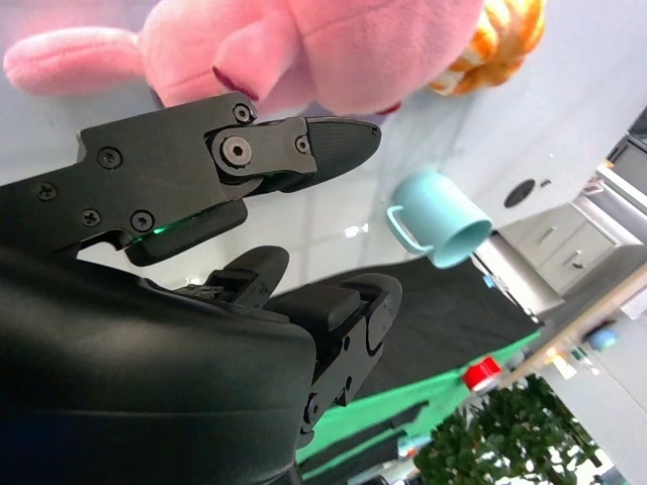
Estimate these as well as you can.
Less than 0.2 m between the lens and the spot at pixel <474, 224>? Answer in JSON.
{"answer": false}

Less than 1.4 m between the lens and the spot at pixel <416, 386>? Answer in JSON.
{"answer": true}

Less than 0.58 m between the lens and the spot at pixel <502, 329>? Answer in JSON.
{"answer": false}

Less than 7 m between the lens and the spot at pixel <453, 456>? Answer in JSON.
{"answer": true}

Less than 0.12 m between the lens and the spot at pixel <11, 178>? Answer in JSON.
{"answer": false}

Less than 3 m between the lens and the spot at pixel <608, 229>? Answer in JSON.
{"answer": true}

